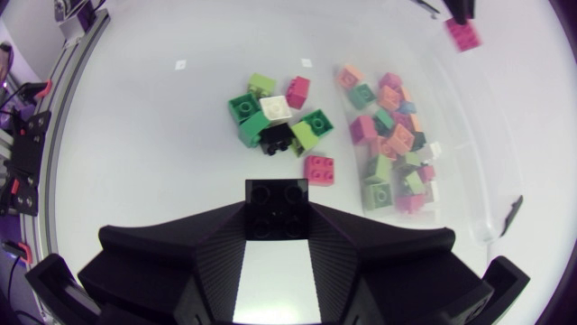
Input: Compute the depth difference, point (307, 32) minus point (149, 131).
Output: 12.1cm
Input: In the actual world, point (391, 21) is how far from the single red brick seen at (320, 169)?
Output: 18.1cm
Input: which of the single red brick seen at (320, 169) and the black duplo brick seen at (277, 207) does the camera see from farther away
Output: the single red brick
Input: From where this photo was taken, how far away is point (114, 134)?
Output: 20.9cm
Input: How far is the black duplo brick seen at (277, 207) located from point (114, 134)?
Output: 25.5cm
